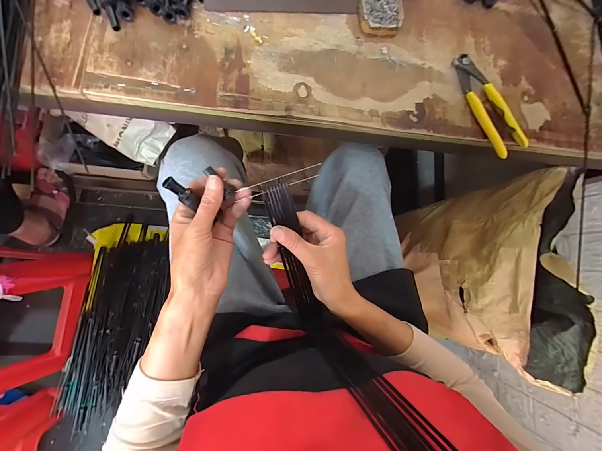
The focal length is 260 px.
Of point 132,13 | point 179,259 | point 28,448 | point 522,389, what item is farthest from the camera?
point 28,448

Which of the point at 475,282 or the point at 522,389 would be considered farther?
the point at 522,389

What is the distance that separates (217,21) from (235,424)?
0.471 metres

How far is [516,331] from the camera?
1.450 feet

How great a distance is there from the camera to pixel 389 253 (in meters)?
0.474

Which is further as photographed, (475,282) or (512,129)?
(475,282)

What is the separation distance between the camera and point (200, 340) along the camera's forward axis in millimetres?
293

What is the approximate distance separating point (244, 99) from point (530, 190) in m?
0.513

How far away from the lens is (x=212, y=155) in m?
0.395

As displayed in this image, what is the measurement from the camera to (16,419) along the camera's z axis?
72.6 centimetres

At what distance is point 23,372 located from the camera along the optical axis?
70.2 cm

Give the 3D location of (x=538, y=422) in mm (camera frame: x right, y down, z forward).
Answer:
(558, 463, 611)

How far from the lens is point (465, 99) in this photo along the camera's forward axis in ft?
1.266

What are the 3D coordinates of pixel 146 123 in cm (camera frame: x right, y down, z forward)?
(-41.6, -27.3, 70.0)

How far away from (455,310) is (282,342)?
1.312 feet

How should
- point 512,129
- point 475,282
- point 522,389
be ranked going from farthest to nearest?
point 522,389, point 475,282, point 512,129

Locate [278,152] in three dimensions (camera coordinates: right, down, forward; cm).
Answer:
(-9.6, -31.4, 111.2)

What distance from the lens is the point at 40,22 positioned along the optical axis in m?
0.327

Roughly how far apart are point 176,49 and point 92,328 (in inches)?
36.57

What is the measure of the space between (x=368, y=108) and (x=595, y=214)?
0.527 meters

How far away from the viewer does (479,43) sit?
1.321 ft

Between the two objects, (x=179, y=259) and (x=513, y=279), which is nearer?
(x=179, y=259)

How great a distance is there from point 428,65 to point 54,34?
0.506 metres
